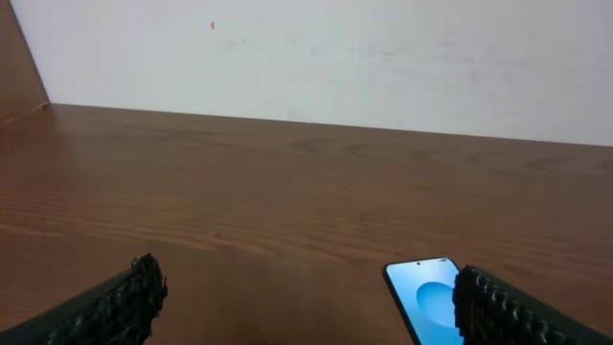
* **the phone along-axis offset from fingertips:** 0.153 meters
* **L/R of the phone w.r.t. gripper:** right
